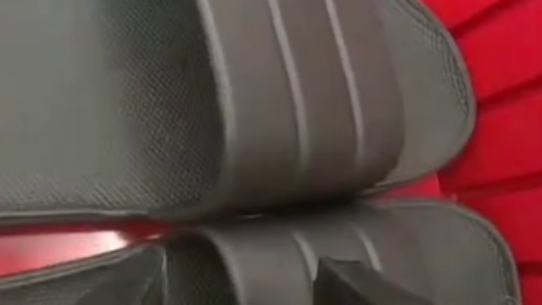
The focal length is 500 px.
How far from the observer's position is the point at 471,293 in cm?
18.3

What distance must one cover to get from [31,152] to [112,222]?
33mm

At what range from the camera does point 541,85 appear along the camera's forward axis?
194 millimetres

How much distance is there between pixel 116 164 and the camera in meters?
0.147

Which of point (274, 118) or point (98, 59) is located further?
point (98, 59)

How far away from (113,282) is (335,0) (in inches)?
4.61

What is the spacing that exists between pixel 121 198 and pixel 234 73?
0.173 ft

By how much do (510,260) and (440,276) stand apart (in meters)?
0.041

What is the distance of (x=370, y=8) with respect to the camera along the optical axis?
0.178 m

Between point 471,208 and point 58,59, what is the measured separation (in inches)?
6.77

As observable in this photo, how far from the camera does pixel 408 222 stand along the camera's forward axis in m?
0.177

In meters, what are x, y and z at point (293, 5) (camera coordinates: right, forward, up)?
(0.006, 0.148, 0.042)

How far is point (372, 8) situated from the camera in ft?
0.587

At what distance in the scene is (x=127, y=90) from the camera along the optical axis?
0.153 m

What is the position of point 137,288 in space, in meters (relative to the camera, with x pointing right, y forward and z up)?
(-0.022, 0.078, -0.022)

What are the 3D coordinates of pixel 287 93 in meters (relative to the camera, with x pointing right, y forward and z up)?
(0.004, 0.136, 0.015)

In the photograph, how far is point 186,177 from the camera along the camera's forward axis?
0.503 feet

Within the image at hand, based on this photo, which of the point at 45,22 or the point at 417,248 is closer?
the point at 45,22

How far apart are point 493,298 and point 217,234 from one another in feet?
0.373

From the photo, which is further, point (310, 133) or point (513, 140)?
point (513, 140)

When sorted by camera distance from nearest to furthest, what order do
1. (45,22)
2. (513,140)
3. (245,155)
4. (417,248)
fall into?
(245,155) → (45,22) → (417,248) → (513,140)

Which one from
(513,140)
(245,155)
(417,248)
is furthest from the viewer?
(513,140)

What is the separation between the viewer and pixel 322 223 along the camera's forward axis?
151mm
